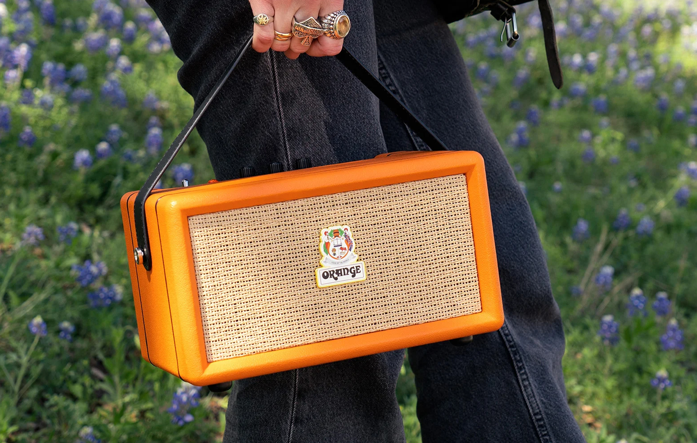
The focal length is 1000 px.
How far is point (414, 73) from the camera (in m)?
1.032
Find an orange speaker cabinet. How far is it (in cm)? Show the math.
Position in the image: (282, 282)
Endpoints: (134, 296), (491, 235)
Apparent span = √((491 - 134)² + (296 - 235)²) = 362 px
True span ≈ 30.7 cm
Distance = focal length × true span / apparent span = 1000 × 30.7 / 362 = 84.8 cm
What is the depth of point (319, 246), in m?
0.849
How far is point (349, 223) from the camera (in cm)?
85.7
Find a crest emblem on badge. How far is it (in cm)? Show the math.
Position in the image: (338, 258)
Endpoints: (334, 226), (341, 284)
Apparent span = √((341 - 334)² + (284 - 226)²) = 58 px
True span ≈ 5.0 cm
Distance = focal length × true span / apparent span = 1000 × 5.0 / 58 = 86.2 cm
